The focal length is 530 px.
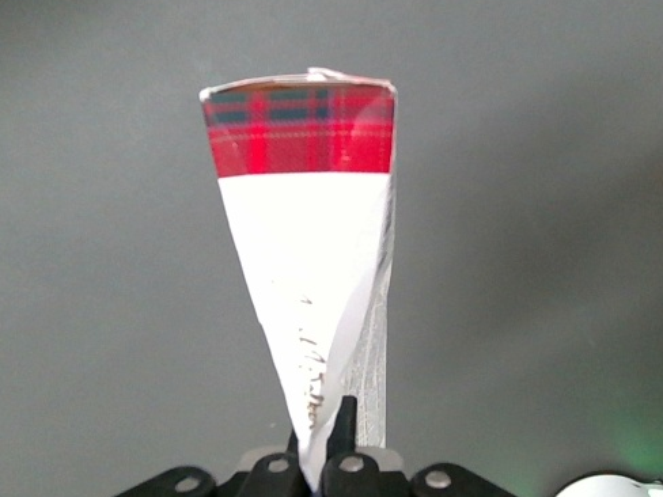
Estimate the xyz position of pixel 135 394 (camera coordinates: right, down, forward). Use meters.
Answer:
(-0.235, 0.176, 0.645)

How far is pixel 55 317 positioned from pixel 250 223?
1.887 ft

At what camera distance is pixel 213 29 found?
520mm

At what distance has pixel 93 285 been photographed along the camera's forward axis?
1.988 ft

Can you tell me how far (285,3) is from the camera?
509mm

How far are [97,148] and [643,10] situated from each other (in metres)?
0.565

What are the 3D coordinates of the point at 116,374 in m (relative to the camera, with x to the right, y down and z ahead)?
(-0.255, 0.149, 0.638)

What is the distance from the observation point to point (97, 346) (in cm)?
62.8

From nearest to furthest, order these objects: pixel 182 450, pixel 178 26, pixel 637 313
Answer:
pixel 178 26 < pixel 637 313 < pixel 182 450

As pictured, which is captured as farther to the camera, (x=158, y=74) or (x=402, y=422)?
(x=402, y=422)

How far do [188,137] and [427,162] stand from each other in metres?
0.249

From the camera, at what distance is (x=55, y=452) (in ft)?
2.215

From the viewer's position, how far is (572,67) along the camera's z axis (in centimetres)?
51.1

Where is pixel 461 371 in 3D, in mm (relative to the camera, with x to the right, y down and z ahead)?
(154, 146, 616)

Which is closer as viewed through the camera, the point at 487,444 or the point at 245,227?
the point at 245,227

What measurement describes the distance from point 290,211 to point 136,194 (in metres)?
0.483

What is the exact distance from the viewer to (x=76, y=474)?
68.3 centimetres

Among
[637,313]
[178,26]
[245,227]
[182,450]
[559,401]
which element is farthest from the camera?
[182,450]

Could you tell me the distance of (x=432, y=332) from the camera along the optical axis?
602 millimetres

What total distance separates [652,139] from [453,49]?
0.230 m

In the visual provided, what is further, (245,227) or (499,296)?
(499,296)

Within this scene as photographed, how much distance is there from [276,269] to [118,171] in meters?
0.489

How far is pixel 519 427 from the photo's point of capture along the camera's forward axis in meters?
0.634
